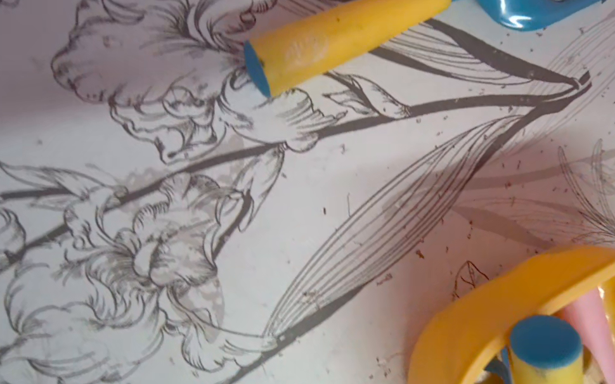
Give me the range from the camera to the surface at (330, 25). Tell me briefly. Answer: The surface at (330, 25) has a depth from the camera of 18.6 centimetres.
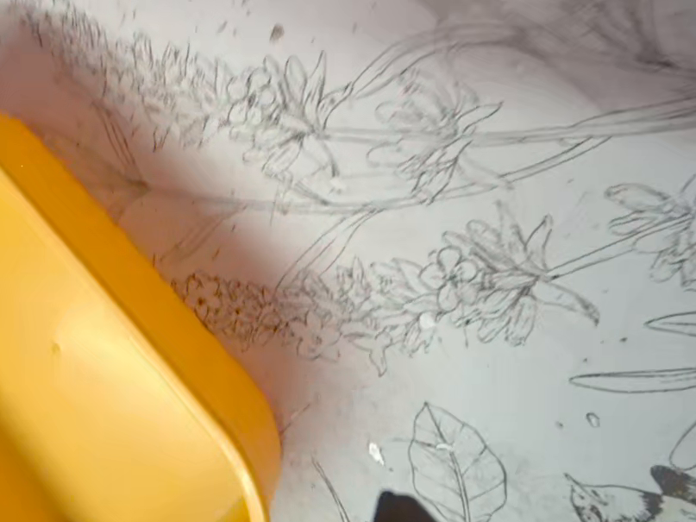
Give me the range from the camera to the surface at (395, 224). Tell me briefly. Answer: The surface at (395, 224) has a depth from the camera of 23.9 centimetres.
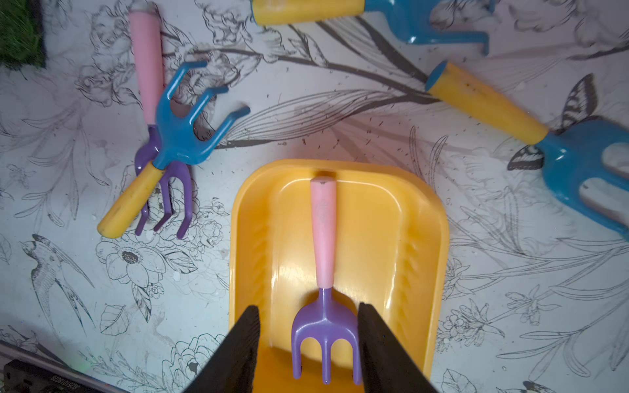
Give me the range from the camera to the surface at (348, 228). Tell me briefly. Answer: The surface at (348, 228) has a depth from the camera of 22.8 centimetres.
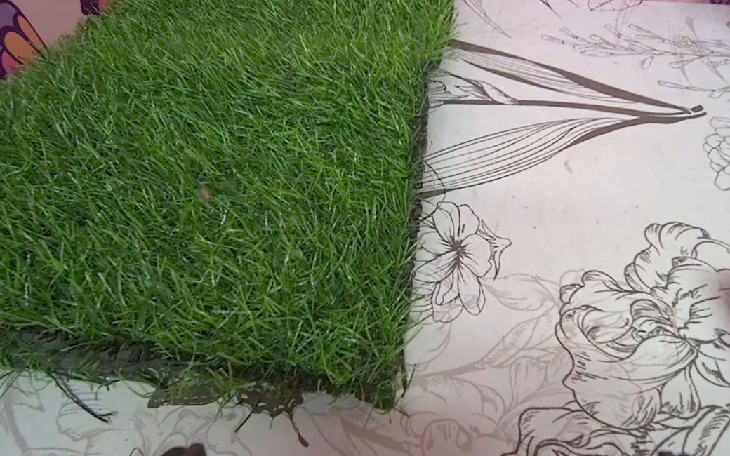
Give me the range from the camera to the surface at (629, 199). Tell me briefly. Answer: The surface at (629, 199) has a depth from the camera of 22.4 centimetres.
